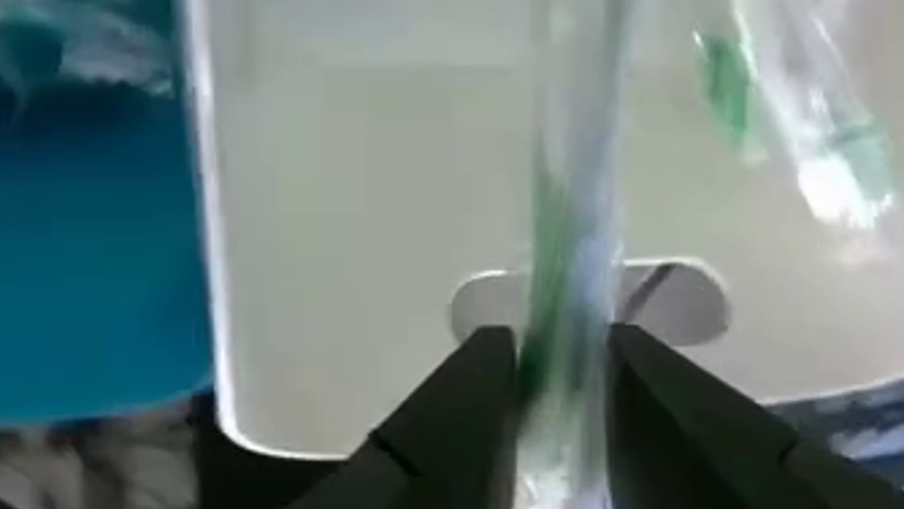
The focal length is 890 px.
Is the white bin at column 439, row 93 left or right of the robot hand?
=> left
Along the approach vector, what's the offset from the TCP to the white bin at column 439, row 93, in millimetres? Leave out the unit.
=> 83
